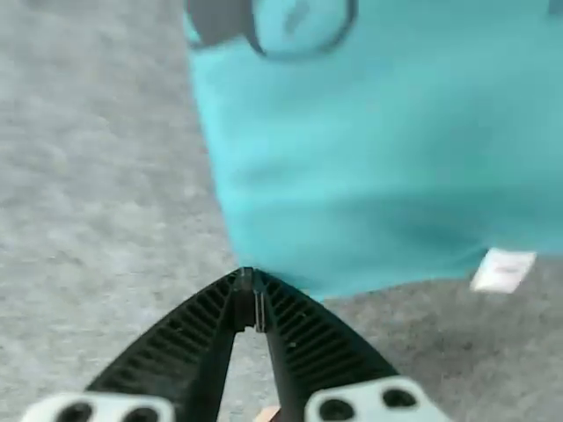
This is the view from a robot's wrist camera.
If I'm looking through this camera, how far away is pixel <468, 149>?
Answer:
approximately 0.132 meters
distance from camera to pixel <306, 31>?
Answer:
approximately 0.119 meters
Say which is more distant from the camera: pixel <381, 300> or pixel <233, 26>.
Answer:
pixel <381, 300>
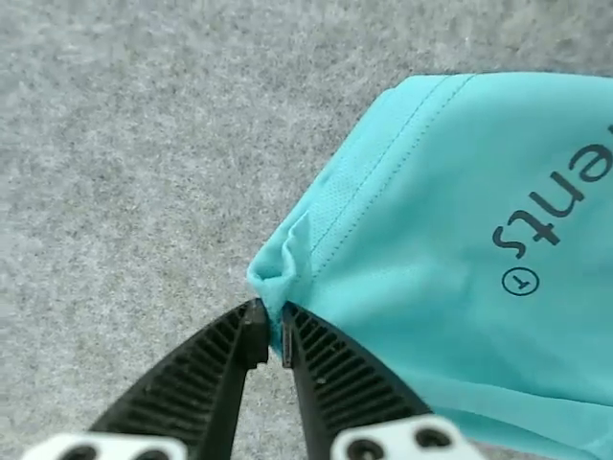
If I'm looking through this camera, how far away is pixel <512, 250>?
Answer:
approximately 0.132 meters
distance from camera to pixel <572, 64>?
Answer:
approximately 0.143 meters
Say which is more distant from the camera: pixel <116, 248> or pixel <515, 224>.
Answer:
pixel <116, 248>
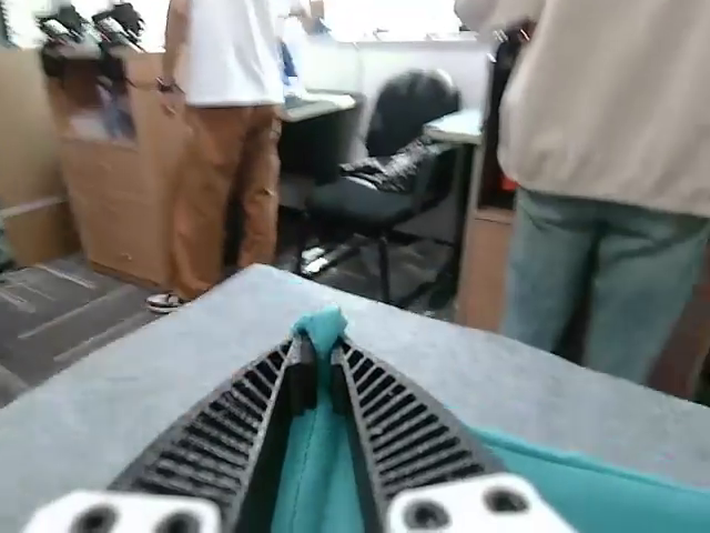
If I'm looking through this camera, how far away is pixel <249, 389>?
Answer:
approximately 0.109 meters
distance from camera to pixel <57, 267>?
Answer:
approximately 2.493 meters
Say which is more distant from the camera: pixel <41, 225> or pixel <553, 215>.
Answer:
pixel <41, 225>
